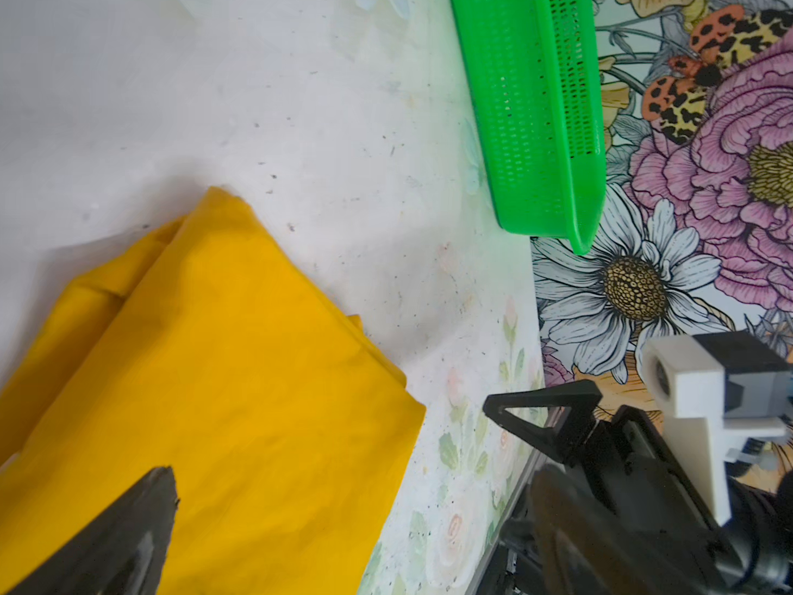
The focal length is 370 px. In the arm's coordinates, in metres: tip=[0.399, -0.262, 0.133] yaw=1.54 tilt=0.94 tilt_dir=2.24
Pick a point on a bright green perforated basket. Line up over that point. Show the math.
Bright green perforated basket: pixel (522, 8)
Going straight down, the gripper lands at: (184, 416)
Error right in the picture ≈ 0.280 m
Error up in the picture ≈ 0.314 m
Picture right, in the arm's axes = (cos(yaw), sin(yaw)) = (cos(1.54), sin(1.54)) = (0.031, 1.000)
Picture up, in the arm's axes = (-sin(yaw), cos(yaw)) = (-1.000, 0.031)
Move = error right * picture right + error up * picture up = 0.280 * (0.031, 1.000) + 0.314 * (-1.000, 0.031) = (-0.305, 0.290) m
Target = tip + move = (0.399, -0.262) + (-0.305, 0.290) = (0.094, 0.028) m
Distance to move = sqrt((-0.305)^2 + 0.290^2) = 0.421 m
Already lined up (within 0.02 m)? 0.421 >= 0.02, so no
